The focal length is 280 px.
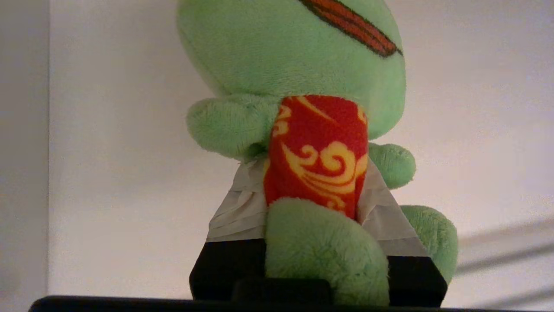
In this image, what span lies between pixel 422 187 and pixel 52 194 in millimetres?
352

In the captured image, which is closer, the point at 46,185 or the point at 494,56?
the point at 46,185

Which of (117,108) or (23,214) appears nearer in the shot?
(23,214)

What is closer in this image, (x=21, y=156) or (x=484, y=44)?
(x=21, y=156)

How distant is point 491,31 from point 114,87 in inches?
17.11

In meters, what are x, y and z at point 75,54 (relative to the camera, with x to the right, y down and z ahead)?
(-0.209, -0.108, 0.289)

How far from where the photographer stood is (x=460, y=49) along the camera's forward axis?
32.8 cm

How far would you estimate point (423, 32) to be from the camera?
1.081 feet

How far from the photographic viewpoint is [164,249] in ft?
0.826

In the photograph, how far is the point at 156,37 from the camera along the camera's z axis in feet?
0.988

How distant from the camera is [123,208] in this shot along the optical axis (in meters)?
0.257

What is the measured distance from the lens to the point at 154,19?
30.6cm

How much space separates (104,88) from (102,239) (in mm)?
148

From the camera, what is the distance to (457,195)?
287 millimetres

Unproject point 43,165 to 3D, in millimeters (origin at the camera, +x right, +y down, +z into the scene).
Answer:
(-203, 5, 242)

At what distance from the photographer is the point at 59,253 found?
0.793 ft

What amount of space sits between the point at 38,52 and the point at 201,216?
0.213m
